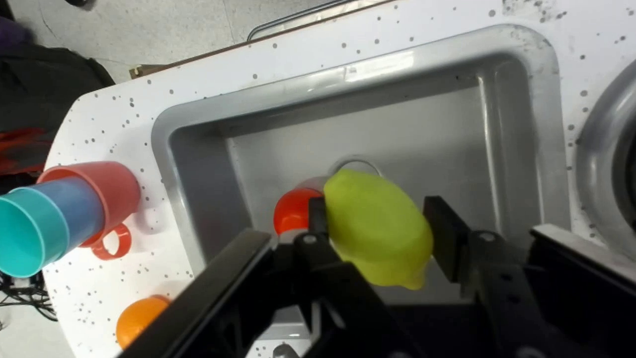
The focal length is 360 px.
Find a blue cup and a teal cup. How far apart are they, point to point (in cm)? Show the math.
Blue cup: pixel (79, 206), depth: about 22.7 cm
Teal cup: pixel (30, 229), depth: about 21.3 cm
Gap in the image plane: about 2.3 cm
Depth gap = 22.7 - 21.3 = 1.4 cm
Distance = sqrt(gap in the image plane^2 + depth gap^2) = sqrt(2.3^2 + 1.4^2) = 2.7 cm
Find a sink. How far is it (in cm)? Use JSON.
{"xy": [238, 104], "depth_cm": 23.5}
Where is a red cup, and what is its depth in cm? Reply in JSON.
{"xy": [111, 189], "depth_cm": 25.0}
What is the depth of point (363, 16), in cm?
20.3
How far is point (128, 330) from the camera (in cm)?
27.7
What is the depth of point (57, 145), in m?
0.28
